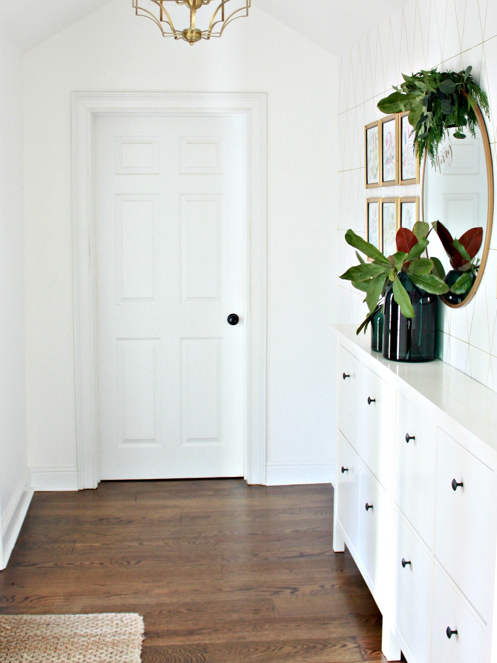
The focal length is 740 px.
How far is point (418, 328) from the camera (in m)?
2.545
